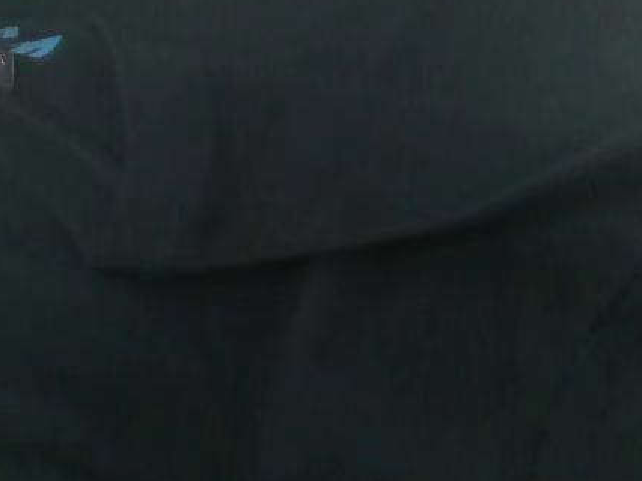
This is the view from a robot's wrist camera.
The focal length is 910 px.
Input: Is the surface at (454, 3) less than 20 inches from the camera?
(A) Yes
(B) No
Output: A
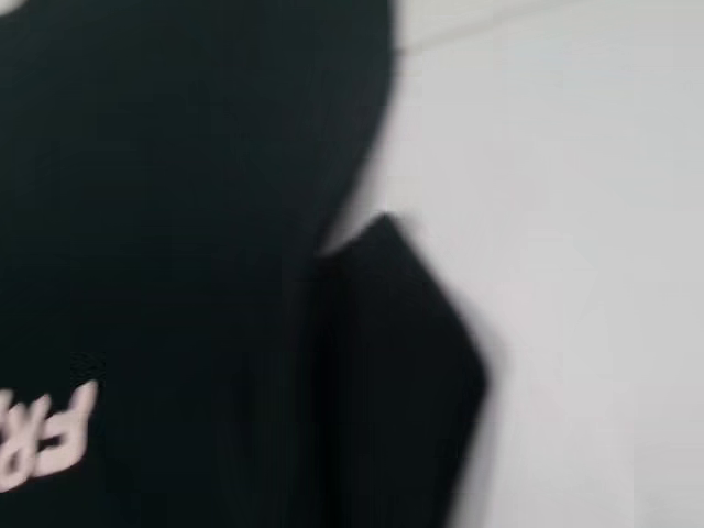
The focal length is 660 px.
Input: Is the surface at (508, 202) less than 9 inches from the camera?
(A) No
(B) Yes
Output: A
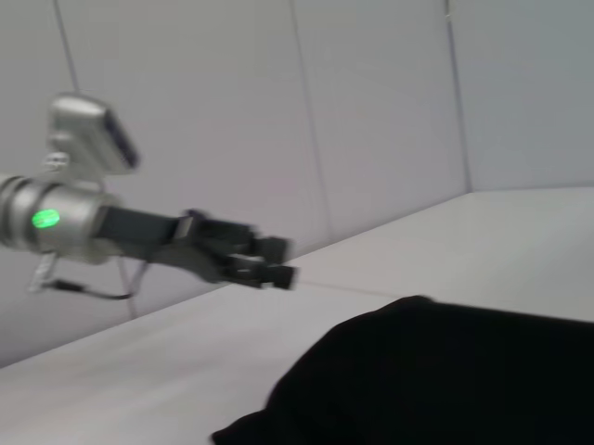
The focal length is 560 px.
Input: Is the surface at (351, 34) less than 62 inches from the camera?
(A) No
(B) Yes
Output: B
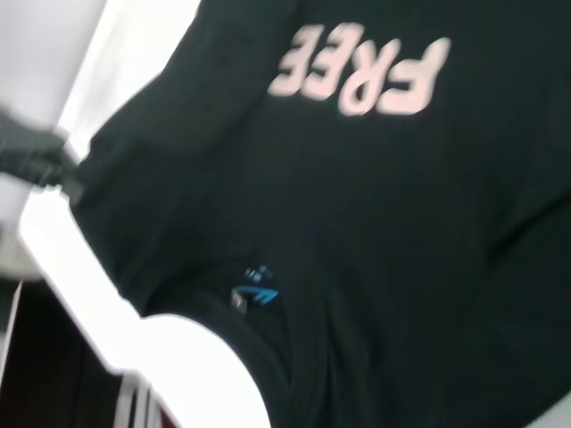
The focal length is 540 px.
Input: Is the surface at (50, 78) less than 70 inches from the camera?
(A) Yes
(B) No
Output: A
